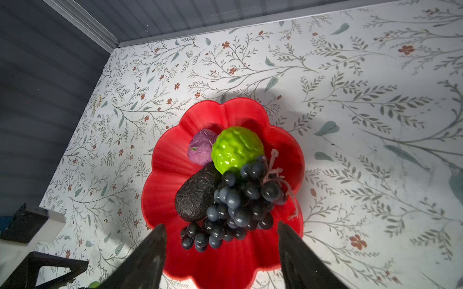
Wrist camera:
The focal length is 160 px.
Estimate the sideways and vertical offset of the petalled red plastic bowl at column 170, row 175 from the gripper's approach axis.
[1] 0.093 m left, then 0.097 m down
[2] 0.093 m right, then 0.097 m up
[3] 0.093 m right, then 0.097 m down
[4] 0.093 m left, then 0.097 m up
1
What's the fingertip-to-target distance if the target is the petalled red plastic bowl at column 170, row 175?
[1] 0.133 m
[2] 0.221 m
2
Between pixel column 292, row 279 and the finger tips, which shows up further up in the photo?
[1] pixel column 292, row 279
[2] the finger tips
2
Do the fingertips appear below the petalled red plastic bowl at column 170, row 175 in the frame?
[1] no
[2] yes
2
